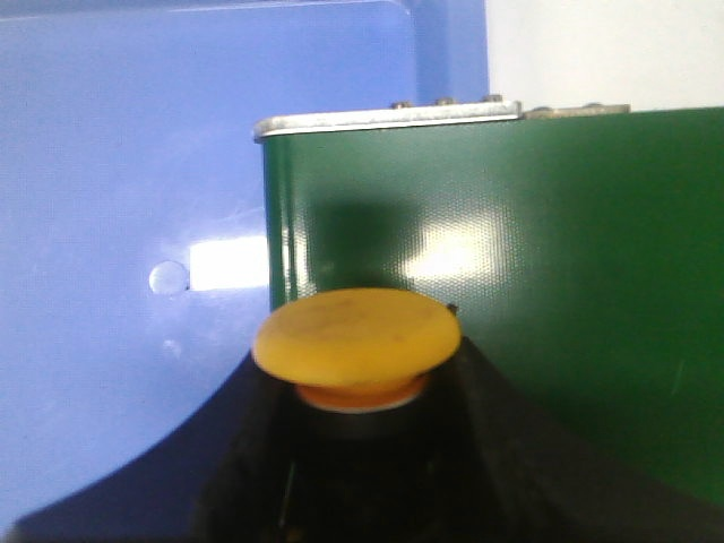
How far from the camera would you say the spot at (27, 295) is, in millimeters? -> Estimated at 236 mm.
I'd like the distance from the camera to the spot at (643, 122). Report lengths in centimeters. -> 17.0 cm from the camera.
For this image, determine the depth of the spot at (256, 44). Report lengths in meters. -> Around 0.238 m.
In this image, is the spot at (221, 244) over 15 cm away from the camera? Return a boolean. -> true
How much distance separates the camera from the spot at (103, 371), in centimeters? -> Estimated at 23.5 cm.
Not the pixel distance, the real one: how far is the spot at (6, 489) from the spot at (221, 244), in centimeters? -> Roughly 13.6 cm.
